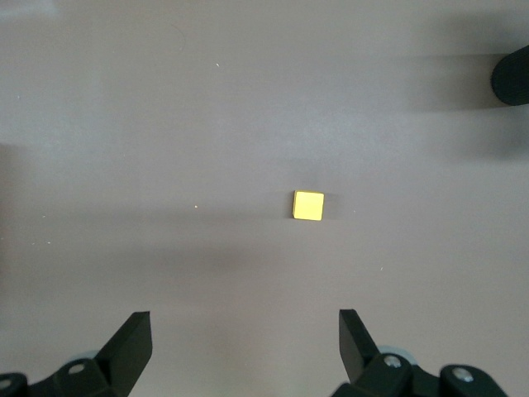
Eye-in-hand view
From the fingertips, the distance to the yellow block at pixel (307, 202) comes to 42.9 cm.
